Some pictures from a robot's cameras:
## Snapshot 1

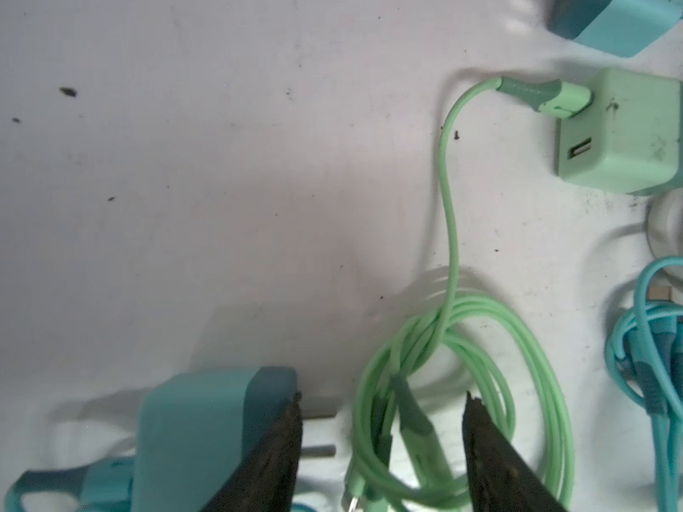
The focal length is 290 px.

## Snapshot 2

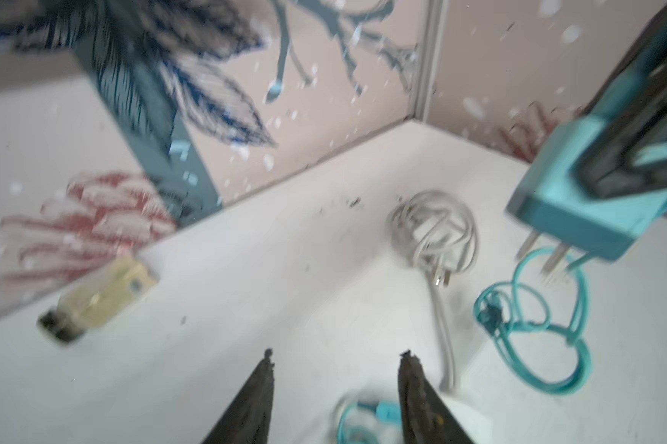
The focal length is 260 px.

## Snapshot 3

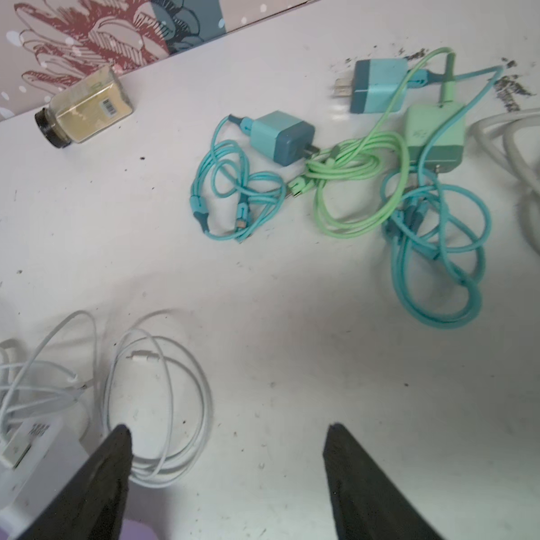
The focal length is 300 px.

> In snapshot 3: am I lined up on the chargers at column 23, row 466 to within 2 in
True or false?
False.
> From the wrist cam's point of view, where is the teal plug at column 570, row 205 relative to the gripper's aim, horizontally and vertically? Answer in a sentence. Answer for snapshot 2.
You'd go 3.8 in to the right and 1.9 in up.
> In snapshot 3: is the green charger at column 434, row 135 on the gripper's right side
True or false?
True.
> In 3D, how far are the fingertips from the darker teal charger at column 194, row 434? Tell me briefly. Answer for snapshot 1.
Close to 2.2 in.
